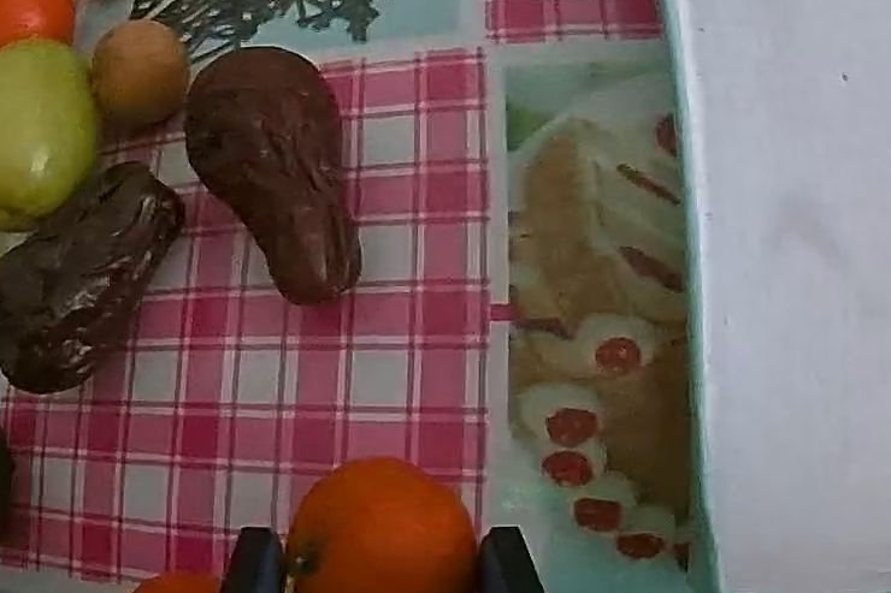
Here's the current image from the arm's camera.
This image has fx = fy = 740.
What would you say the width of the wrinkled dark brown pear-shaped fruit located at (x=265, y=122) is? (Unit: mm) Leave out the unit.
27
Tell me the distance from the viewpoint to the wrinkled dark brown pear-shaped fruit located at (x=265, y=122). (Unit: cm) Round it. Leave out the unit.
13
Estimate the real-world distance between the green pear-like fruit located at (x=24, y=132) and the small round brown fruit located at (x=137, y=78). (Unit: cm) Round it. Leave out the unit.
3
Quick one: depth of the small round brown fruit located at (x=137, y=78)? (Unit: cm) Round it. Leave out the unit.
16
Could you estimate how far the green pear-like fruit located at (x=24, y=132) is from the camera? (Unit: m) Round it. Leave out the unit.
0.15
